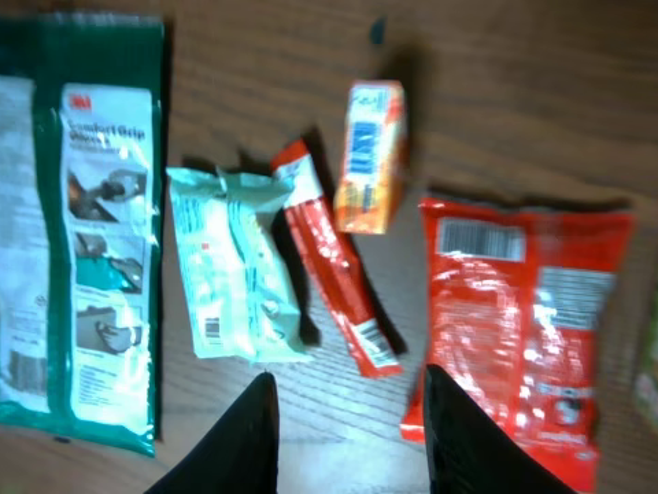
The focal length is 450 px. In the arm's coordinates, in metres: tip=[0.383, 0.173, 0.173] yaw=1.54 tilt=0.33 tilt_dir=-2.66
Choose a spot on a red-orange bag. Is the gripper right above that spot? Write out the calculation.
Red-orange bag: at (522, 262)
Going straight down, the gripper lands at: (391, 260)
Offset right in the image ≈ 0.070 m
Offset up in the image ≈ 0.008 m
Image right, in the arm's axes = (cos(yaw), sin(yaw)) = (cos(1.54), sin(1.54)) = (0.031, 1.000)
Image up, in the arm's axes = (-sin(yaw), cos(yaw)) = (-1.000, 0.031)
Move = offset right × image right + offset up × image up = 0.070 × (0.031, 1.000) + 0.008 × (-1.000, 0.031) = (-0.006, 0.070) m
Target = tip + move = (0.383, 0.173) + (-0.006, 0.070) = (0.377, 0.243) m
Length of the move = √((-0.006)² + 0.070²) = 0.070 m
Lined up (within 0.02 m)? 0.070 ≥ 0.02, so no
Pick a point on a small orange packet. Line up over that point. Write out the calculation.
Small orange packet: at (373, 165)
Going straight down, the gripper lands at: (391, 260)
Offset right in the image ≈ -0.007 m
Offset up in the image ≈ 0.057 m
Image right, in the arm's axes = (cos(yaw), sin(yaw)) = (cos(1.54), sin(1.54)) = (0.031, 1.000)
Image up, in the arm's axes = (-sin(yaw), cos(yaw)) = (-1.000, 0.031)
Move = offset right × image right + offset up × image up = -0.007 × (0.031, 1.000) + 0.057 × (-1.000, 0.031) = (-0.057, -0.005) m
Target = tip + move = (0.383, 0.173) + (-0.057, -0.005) = (0.326, 0.168) m
Length of the move = √((-0.057)² + (-0.005)²) = 0.057 m
Lined up already (within 0.02 m)? 0.057 ≥ 0.02, so no
